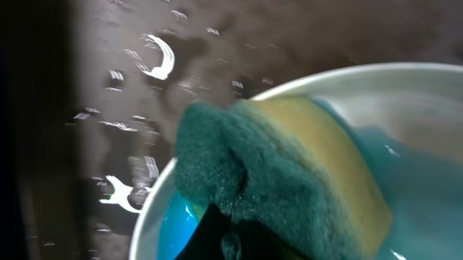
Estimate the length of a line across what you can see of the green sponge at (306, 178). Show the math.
Actual span: about 9.4 cm
Edges: (179, 129), (389, 210)
Apparent span = sqrt((389 - 179)^2 + (210 - 129)^2) = 225 px
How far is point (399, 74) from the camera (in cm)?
8.4
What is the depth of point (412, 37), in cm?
8.5
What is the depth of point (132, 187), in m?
0.112
